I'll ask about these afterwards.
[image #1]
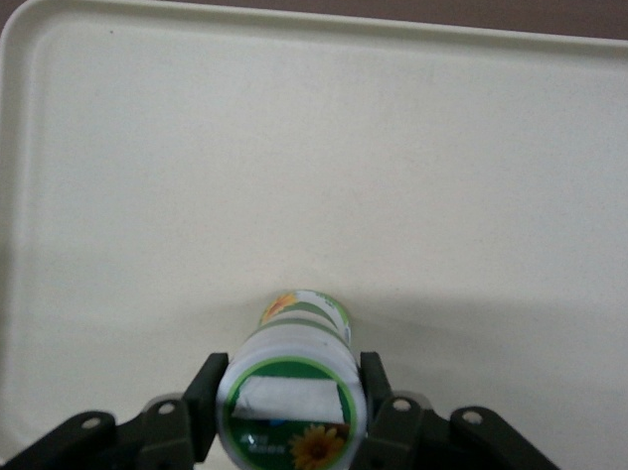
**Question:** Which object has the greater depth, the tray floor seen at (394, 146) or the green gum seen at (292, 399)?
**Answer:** The tray floor.

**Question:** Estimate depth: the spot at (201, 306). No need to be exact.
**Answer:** 219 mm.

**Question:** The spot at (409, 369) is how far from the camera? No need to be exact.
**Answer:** 212 mm.

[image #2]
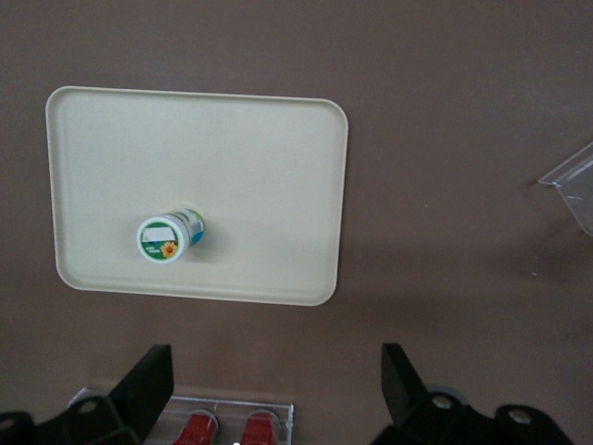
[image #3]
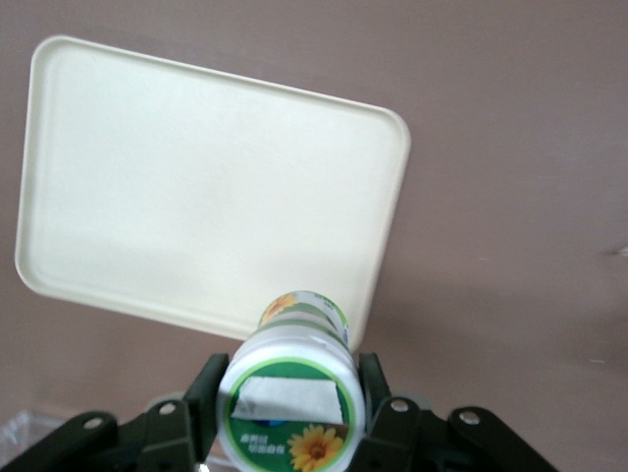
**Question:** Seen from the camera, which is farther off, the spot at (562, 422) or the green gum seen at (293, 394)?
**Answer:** The spot at (562, 422).

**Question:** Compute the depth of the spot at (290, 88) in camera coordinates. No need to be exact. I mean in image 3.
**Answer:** 377 mm.

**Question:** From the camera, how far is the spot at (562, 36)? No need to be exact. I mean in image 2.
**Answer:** 425 mm.

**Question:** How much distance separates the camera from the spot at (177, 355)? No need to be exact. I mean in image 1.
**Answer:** 221 mm.

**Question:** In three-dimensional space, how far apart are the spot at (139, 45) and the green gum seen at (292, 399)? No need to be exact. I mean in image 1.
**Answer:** 206 mm.

